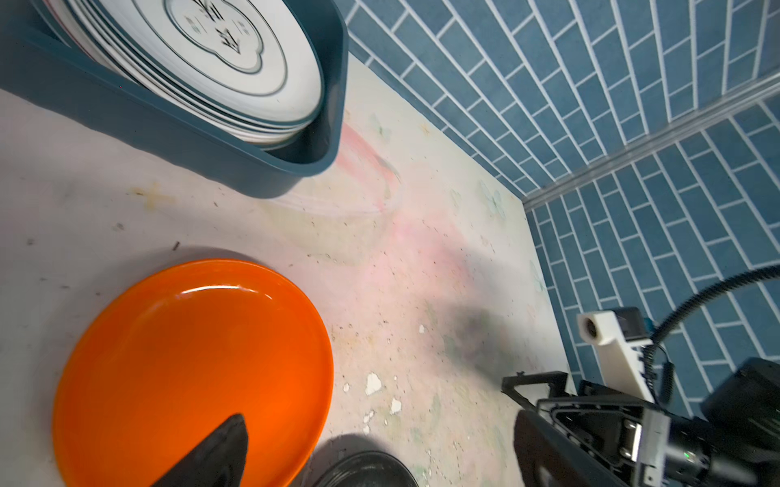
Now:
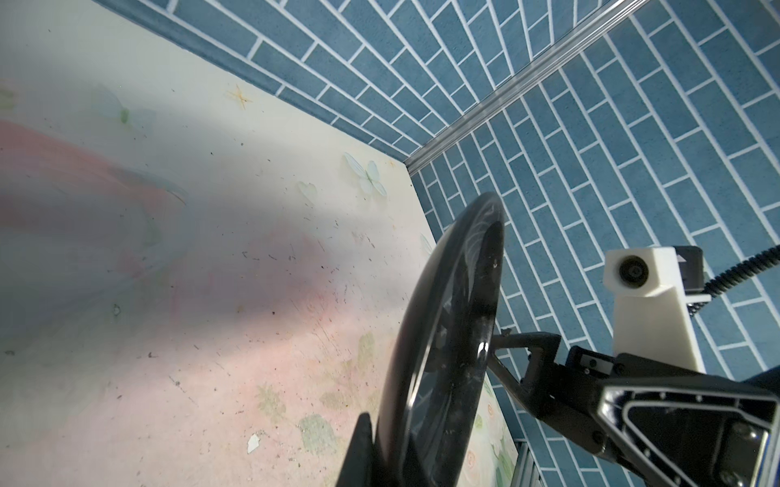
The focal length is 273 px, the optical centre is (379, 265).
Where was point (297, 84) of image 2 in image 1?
[457, 126]
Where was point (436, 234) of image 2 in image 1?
[543, 266]
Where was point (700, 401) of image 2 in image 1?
moved
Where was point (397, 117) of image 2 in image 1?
[525, 159]
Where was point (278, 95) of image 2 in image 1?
[443, 131]
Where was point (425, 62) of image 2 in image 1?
[563, 117]
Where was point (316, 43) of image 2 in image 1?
[481, 98]
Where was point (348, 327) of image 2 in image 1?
[474, 297]
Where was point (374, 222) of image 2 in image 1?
[495, 235]
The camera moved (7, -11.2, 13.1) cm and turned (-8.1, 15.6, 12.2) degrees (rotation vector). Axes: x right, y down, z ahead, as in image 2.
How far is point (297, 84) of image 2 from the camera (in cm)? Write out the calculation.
Match in image 1: (457, 126)
Lens distortion: small, but non-square pixels can throw off triangulation
Estimated depth: about 44.1 cm
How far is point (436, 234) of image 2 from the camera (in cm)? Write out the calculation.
Match in image 1: (543, 266)
Lens distortion: small
Without the rotation = (543, 266) rotated by (8.1, -15.6, -12.2) degrees = (449, 205)
Shift in y = 205 - 234 = -29 px
Pixels from centre = 205 - 265 = -60 px
Depth = (focal length * move down - pixels from centre * move ahead) / shift = (273 * (-11.2) - (-60) * 13.1) / (-29) = (-3057.6 - (-786)) / (-29) = -2271.6 / (-29) = 78.3 cm
